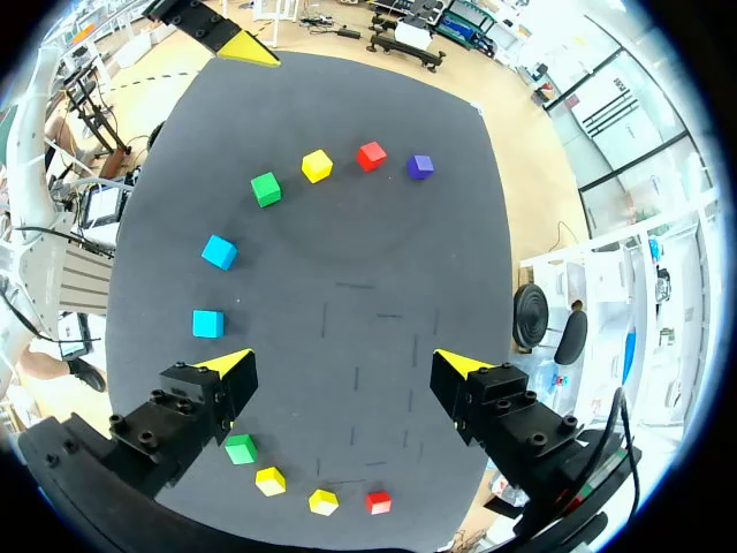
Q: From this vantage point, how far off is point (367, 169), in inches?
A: 13.7 inches
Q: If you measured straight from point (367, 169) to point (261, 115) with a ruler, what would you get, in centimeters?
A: 20.2 centimeters
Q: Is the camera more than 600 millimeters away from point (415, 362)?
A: nope
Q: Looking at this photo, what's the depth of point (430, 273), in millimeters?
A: 346 millimeters
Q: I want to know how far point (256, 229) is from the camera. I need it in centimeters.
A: 29.7 centimeters
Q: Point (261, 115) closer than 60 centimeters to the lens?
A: yep
